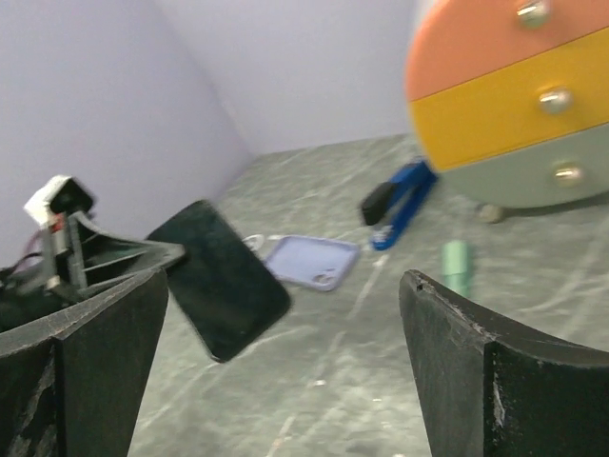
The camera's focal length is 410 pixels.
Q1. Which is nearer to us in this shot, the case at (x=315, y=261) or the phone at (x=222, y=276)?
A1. the phone

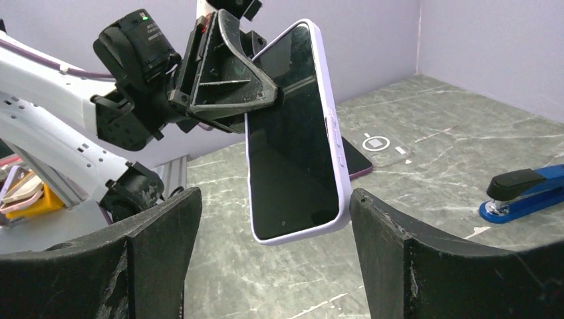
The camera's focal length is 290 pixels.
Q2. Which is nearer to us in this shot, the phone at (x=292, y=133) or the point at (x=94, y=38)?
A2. the phone at (x=292, y=133)

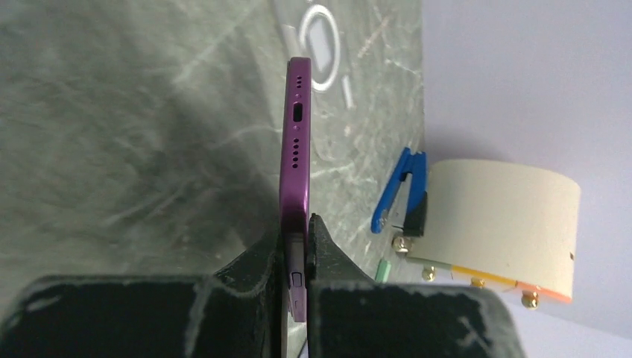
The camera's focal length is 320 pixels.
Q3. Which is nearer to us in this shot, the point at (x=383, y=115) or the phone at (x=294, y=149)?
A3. the phone at (x=294, y=149)

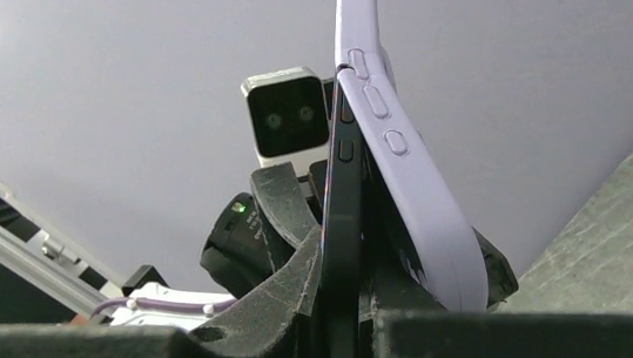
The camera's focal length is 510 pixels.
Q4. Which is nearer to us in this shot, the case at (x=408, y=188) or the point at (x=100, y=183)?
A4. the case at (x=408, y=188)

